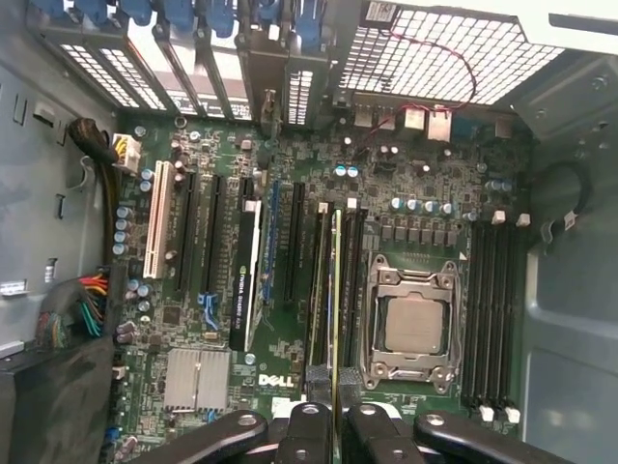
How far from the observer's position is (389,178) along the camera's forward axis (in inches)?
11.91

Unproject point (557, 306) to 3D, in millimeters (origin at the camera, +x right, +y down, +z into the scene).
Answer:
(181, 50, 274)

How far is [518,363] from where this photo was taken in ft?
0.980

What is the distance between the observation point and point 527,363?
29.4 cm

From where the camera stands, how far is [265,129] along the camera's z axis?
10.53 inches

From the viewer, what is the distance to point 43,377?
7.38 inches

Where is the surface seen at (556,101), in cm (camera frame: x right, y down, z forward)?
(15.1, -8.2, 22.9)

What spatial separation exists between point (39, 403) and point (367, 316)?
0.208 metres

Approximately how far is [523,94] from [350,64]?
117mm

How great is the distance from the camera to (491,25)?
18.1 centimetres

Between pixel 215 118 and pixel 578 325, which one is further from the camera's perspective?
pixel 215 118

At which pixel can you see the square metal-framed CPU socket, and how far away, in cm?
(410, 324), 29.0 cm

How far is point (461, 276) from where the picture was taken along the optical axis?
302mm

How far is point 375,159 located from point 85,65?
0.204 m

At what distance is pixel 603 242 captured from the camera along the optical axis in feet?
0.785

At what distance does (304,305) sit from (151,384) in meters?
0.128

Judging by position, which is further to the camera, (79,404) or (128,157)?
(128,157)

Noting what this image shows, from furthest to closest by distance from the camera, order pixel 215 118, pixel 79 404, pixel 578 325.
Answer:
pixel 215 118 > pixel 578 325 > pixel 79 404

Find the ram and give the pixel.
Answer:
(337,320)
